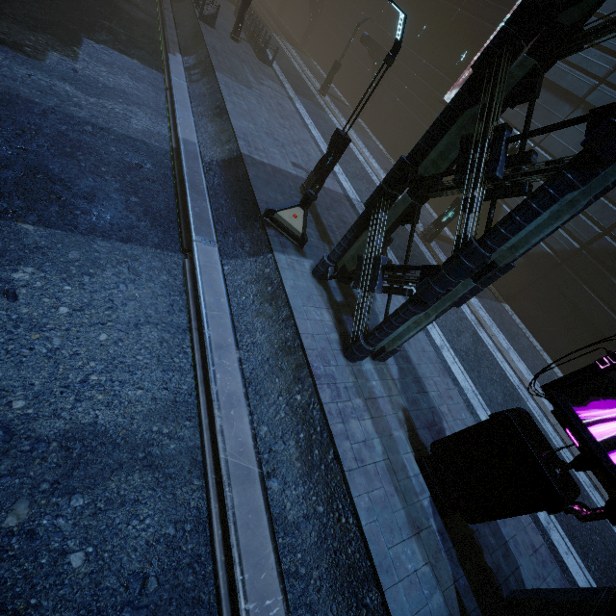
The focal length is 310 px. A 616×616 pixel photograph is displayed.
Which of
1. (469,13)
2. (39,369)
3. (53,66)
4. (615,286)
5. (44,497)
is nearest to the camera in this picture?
(44,497)

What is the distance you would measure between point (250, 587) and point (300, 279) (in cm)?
616

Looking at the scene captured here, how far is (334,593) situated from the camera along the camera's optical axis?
483 centimetres

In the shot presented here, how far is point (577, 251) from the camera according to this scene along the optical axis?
14758 millimetres

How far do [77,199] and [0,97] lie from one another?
12.9 ft

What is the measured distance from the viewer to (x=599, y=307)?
13.8 meters

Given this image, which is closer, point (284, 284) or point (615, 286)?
point (284, 284)

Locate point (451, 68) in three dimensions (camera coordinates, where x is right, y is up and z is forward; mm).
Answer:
(9884, 16429, 21156)

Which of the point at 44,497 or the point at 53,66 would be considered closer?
the point at 44,497

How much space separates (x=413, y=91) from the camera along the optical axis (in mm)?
23672

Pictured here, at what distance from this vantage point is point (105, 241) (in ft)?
23.3

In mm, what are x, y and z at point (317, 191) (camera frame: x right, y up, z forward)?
(339, 4331, 11406)

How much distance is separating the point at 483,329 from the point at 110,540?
1358cm

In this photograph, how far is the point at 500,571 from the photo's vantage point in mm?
5930

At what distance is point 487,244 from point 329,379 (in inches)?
154

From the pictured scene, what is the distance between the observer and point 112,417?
5.09 m

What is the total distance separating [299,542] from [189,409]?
2.99 m

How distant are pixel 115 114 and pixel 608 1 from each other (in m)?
22.5

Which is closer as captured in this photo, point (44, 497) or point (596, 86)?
point (44, 497)

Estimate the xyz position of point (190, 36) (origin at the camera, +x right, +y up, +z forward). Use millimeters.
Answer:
(-7118, 16415, 18594)

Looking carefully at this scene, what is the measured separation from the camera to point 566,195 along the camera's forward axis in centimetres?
440

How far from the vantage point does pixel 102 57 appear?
1228cm

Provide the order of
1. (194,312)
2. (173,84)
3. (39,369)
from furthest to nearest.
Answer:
(173,84)
(194,312)
(39,369)
